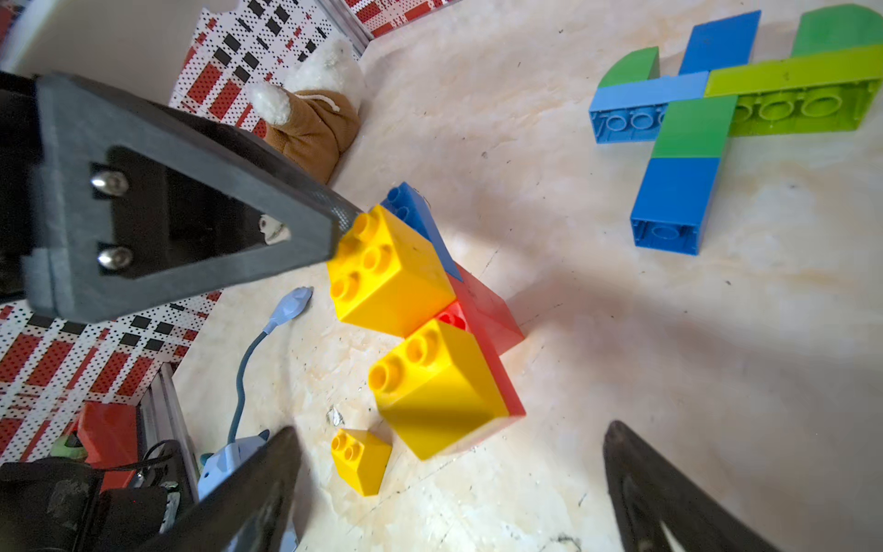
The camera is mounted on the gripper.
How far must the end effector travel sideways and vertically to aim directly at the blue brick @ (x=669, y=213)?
Move 11.5 cm right and 4.1 cm up.
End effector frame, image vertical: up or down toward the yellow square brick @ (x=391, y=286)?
Go up to aim at the yellow square brick @ (x=391, y=286).
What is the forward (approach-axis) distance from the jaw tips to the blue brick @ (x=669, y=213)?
9.3 cm forward.
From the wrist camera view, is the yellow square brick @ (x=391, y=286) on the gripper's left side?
yes
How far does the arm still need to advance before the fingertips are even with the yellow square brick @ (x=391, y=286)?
That'd be 2.8 cm.
